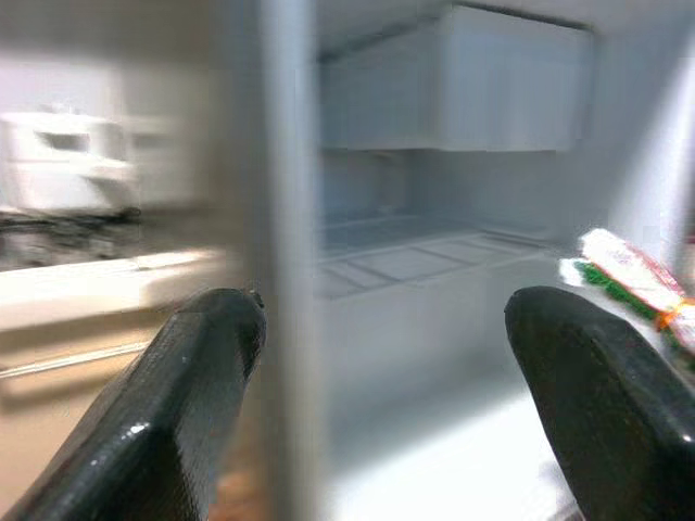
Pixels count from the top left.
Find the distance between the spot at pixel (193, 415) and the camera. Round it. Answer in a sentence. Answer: The distance from the camera to the spot at pixel (193, 415) is 6 centimeters.
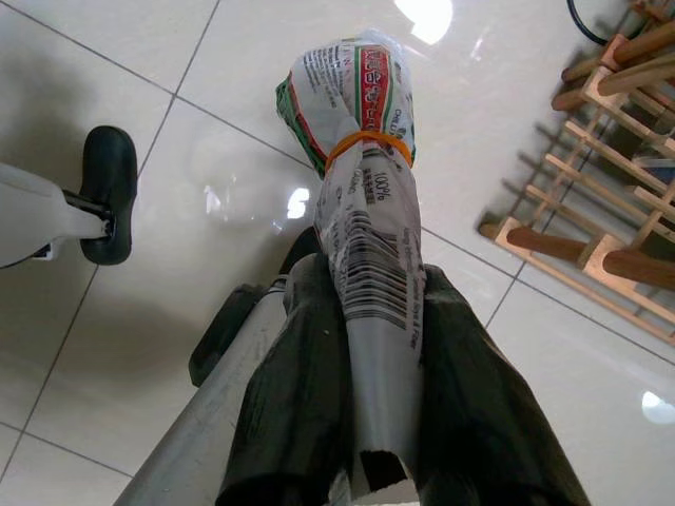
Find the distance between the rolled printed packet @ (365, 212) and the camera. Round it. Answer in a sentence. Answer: The distance from the camera to the rolled printed packet @ (365, 212) is 8 centimeters.
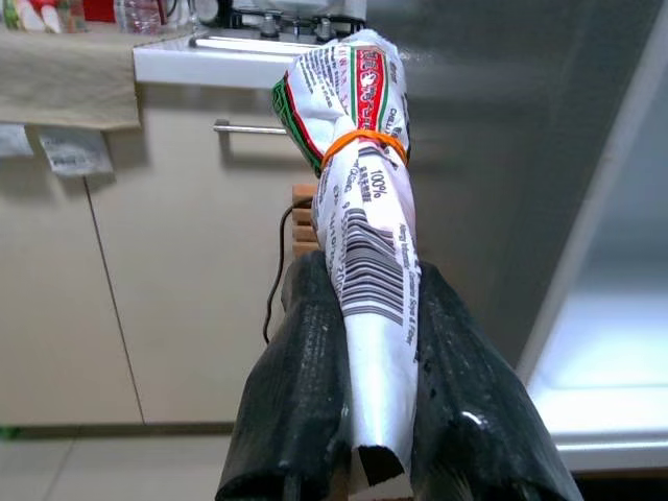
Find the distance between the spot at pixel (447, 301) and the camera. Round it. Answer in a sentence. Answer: The distance from the camera to the spot at pixel (447, 301) is 7 centimeters.
